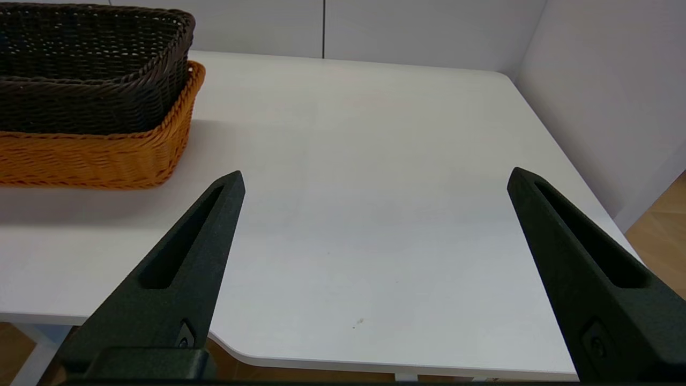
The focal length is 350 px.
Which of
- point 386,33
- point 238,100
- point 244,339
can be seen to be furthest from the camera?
point 386,33

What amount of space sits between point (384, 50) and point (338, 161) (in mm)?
379

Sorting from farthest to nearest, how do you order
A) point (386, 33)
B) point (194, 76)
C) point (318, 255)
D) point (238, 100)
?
1. point (386, 33)
2. point (238, 100)
3. point (194, 76)
4. point (318, 255)

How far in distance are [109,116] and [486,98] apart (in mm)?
583

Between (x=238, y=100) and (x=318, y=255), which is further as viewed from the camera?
(x=238, y=100)

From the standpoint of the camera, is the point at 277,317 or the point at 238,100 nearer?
the point at 277,317

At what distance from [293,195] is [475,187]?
0.738ft

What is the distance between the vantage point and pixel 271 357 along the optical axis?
0.258 m

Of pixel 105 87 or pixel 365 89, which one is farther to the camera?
pixel 365 89

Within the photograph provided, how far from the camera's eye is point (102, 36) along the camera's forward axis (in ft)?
1.492

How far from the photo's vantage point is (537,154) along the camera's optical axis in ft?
1.640

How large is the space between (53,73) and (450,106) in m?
0.595

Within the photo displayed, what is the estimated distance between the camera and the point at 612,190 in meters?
0.456

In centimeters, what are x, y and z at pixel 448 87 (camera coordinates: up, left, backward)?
(20.6, -20.1, -66.1)

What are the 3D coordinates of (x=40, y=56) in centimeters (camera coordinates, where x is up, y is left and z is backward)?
(18.5, 40.5, -46.1)

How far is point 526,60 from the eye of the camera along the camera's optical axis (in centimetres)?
70.9

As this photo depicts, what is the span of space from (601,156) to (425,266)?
0.343 meters

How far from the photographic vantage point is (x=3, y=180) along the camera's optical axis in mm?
373

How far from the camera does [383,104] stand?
59.0 centimetres

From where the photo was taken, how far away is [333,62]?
0.723 m

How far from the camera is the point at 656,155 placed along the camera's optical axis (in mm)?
398

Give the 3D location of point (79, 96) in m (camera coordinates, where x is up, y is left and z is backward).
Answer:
(0.087, 0.233, -0.304)

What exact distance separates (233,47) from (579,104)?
0.650 metres
